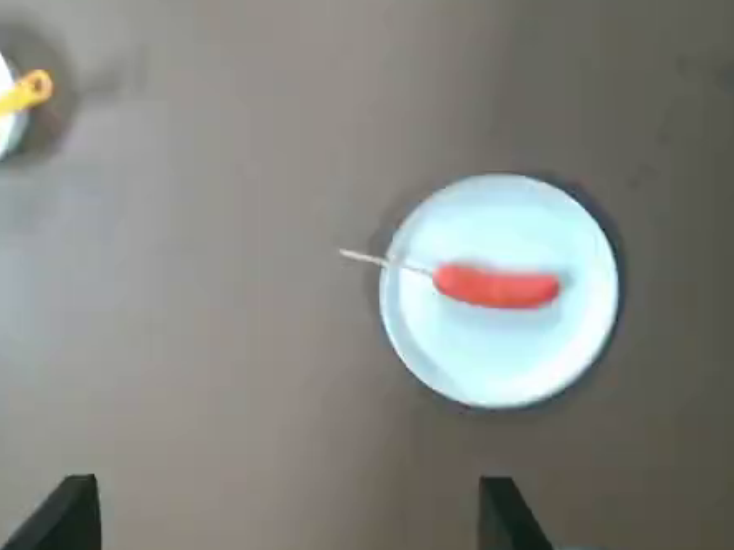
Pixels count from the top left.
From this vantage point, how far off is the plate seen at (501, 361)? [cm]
The camera is 53.4 cm from the plate seen at (501, 361).
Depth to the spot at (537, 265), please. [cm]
It's about 52.1 cm away.
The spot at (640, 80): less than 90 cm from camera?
Yes
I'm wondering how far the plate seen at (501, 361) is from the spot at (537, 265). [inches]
My estimate is 3.3 in.
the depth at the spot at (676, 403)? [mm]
548 mm from the camera.
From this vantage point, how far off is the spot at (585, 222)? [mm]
Roughly 504 mm from the viewpoint.
